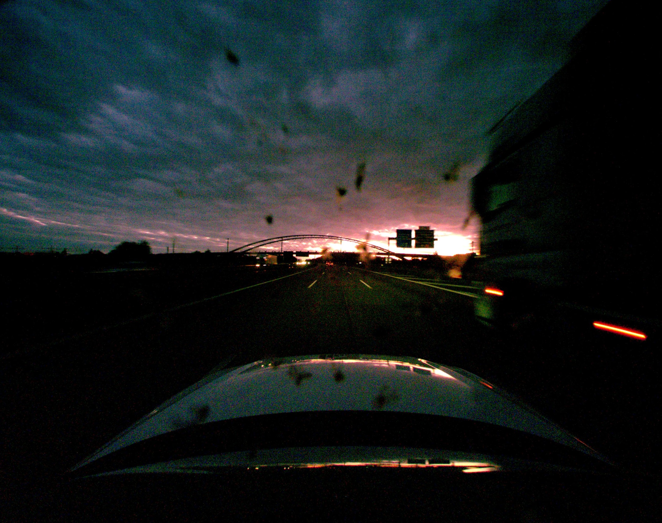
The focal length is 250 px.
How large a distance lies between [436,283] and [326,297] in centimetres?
969

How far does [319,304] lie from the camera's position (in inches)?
352

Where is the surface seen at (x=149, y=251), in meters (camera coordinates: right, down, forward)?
(-45.97, -2.16, 61.11)

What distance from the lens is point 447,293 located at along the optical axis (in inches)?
449

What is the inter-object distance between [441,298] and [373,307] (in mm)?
3408

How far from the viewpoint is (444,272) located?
73.8 ft

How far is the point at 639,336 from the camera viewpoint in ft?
6.97

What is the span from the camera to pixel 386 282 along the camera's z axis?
1817 cm

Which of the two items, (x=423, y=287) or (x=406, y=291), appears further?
(x=423, y=287)

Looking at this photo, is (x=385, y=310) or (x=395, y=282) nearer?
(x=385, y=310)

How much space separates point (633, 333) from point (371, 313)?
17.8ft

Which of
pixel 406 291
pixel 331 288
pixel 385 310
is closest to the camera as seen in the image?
pixel 385 310

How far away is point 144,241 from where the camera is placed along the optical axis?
60851 millimetres

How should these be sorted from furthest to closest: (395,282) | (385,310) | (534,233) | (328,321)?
(395,282)
(385,310)
(328,321)
(534,233)

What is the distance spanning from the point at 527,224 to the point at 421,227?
6339 centimetres

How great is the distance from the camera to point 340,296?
11.1 m

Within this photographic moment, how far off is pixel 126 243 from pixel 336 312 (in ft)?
229

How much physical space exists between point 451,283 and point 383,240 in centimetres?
4799

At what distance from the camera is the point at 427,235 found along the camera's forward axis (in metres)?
63.2

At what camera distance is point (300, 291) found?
42.9 ft

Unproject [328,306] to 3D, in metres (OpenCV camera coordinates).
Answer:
(-0.26, 1.59, 8.55)

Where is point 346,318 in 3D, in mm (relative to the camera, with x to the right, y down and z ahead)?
(296, 1578, 6764)

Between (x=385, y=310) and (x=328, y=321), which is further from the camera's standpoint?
(x=385, y=310)
